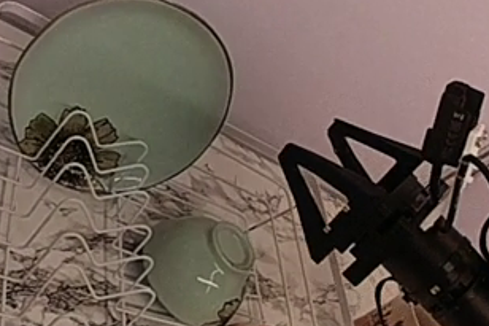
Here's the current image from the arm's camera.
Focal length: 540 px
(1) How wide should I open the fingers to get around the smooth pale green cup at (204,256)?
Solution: Around 9.7 cm across.
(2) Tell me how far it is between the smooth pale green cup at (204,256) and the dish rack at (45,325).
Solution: Best guess: 15.1 cm.
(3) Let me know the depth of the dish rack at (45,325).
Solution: The dish rack at (45,325) sits about 39.7 cm away.
